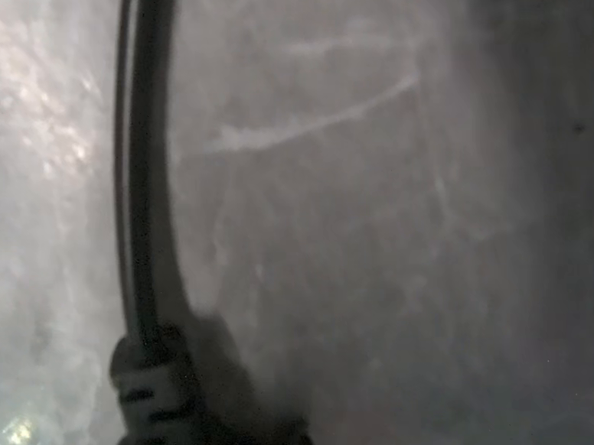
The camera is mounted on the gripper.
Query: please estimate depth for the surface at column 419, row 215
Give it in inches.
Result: approx. 2.8 inches
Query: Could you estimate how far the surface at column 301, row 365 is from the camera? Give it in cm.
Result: approx. 8.4 centimeters
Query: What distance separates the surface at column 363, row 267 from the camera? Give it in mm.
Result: approx. 76 millimeters
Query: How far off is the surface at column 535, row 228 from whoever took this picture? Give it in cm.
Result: approx. 7.5 centimeters
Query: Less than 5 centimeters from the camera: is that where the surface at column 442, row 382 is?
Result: no
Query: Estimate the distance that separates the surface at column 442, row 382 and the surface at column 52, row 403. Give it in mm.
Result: approx. 63 millimeters
